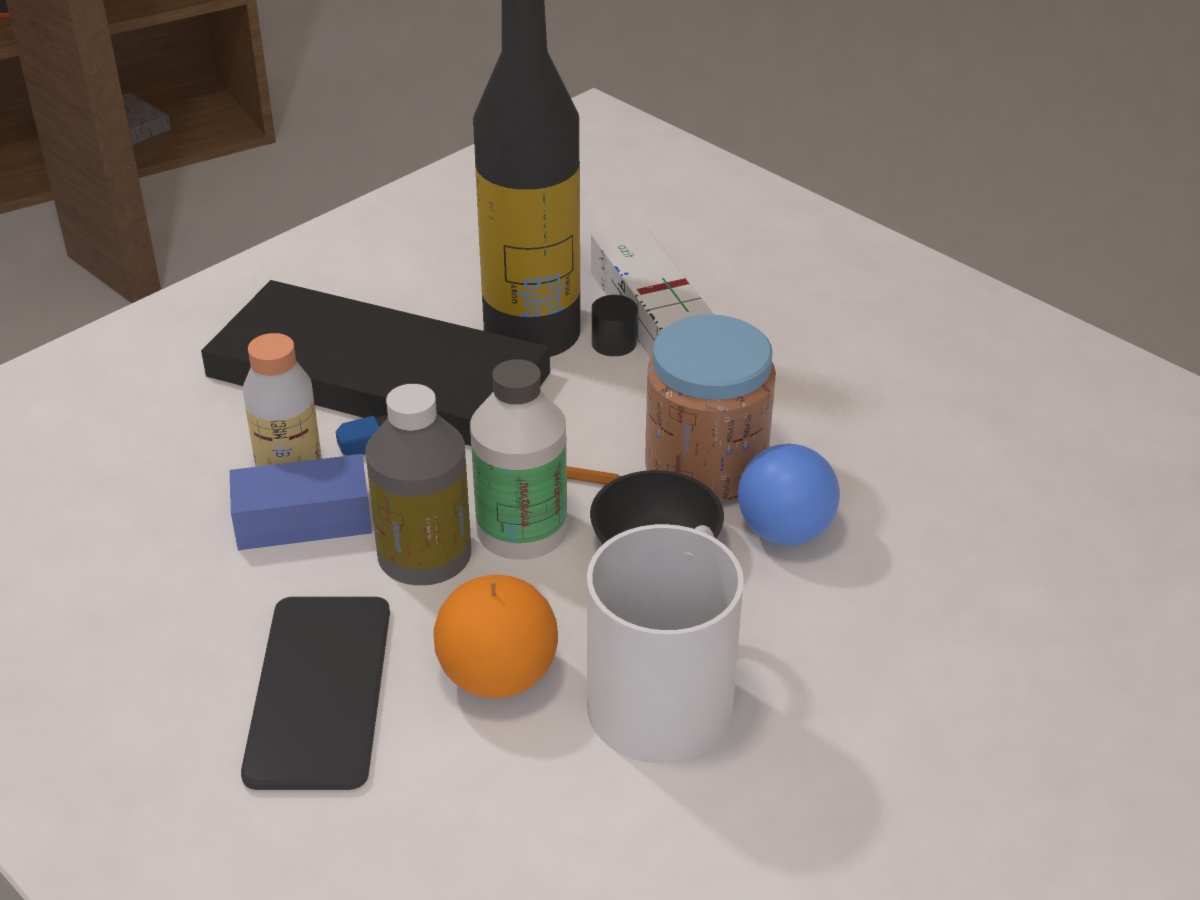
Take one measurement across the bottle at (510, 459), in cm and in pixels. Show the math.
Real size ~ 6.0 cm
Endpoints: (472, 460), (566, 458)
Apparent size = sqrt((566 - 472)**2 + (460 - 458)**2) = 94 px
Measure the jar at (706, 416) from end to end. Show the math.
Real size ~ 11.4 cm
Endpoints: (701, 481), (716, 315)
Apparent size = sqrt((716 - 701)**2 + (481 - 315)**2) = 167 px
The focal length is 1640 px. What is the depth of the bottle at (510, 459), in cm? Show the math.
Distance from the camera = focal length * real size / apparent size = 1640 * 6.0 / 94 = 104.7 cm
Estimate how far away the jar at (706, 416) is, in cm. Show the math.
Distance from the camera = focal length * real size / apparent size = 1640 * 11.4 / 167 = 112.0 cm
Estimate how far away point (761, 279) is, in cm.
134.6
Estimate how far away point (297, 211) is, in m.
2.72
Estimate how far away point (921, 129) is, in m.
2.94
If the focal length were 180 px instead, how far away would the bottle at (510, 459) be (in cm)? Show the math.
Distance from the camera = focal length * real size / apparent size = 180 * 6.0 / 94 = 11.5 cm
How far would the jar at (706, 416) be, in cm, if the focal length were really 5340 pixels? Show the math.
Distance from the camera = focal length * real size / apparent size = 5340 * 11.4 / 167 = 364.5 cm
